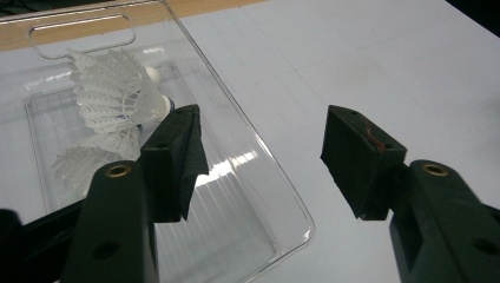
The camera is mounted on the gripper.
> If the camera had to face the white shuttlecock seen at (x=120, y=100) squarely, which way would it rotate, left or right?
Left
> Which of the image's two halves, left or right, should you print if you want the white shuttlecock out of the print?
Right
